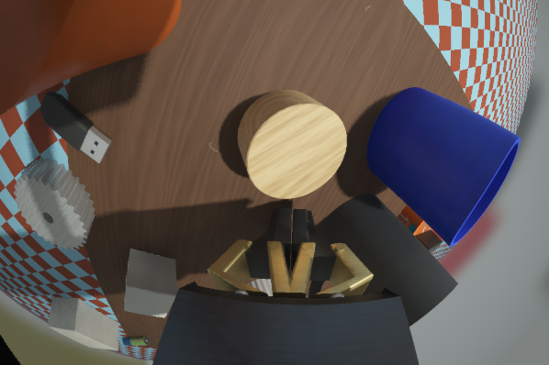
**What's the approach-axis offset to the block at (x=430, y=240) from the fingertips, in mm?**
90 mm

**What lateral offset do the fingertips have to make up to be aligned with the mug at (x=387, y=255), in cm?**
right by 5.9 cm

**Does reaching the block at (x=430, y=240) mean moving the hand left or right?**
right

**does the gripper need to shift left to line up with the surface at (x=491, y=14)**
no

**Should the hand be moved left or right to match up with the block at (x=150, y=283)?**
left

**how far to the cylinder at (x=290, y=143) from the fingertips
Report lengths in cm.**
6.3 cm

